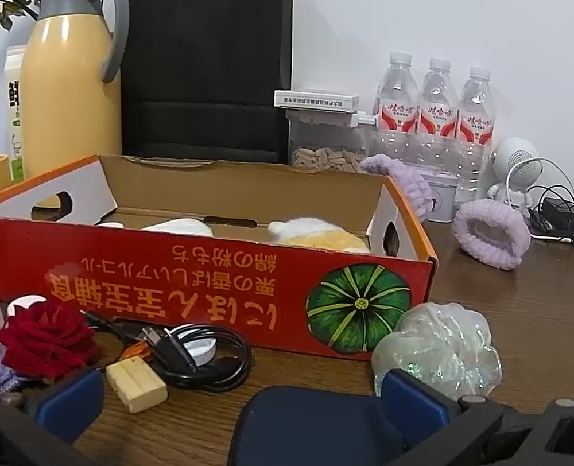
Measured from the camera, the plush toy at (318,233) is 28.6 centimetres away.
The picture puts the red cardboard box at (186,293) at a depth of 24.6 centimetres.
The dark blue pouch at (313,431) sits 16.0 centimetres from the camera.
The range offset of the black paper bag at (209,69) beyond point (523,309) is 22.7 centimetres.
